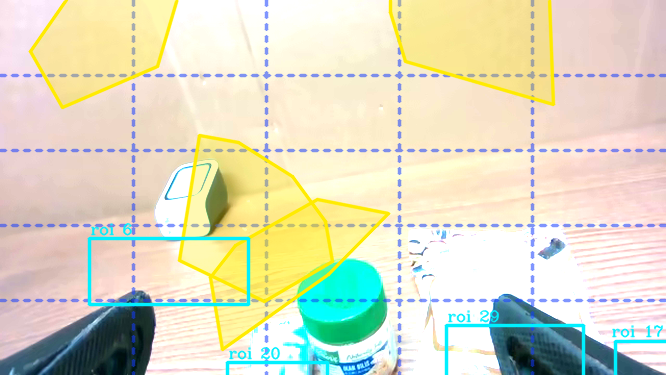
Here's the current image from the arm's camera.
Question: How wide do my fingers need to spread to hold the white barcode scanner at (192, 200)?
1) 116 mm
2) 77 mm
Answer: 1

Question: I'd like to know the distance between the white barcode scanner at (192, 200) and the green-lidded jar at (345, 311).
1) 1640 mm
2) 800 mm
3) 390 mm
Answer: 3

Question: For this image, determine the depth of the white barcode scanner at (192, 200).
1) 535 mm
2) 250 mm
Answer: 1

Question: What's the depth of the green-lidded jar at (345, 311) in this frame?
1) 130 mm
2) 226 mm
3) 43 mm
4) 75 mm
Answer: 2

